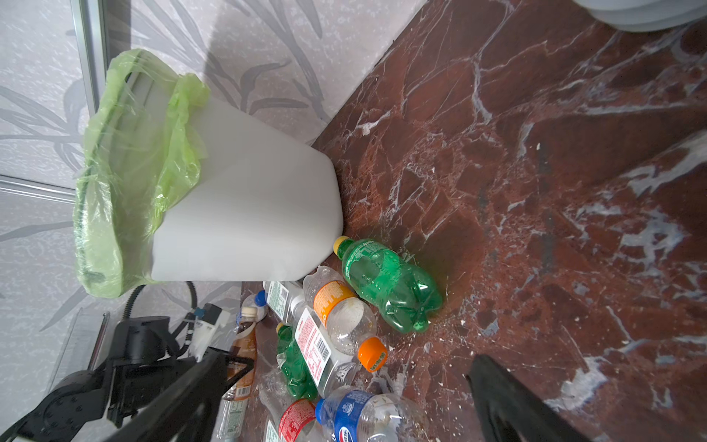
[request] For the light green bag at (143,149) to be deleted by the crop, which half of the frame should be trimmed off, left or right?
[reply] left
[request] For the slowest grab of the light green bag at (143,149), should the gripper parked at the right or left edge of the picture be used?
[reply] right
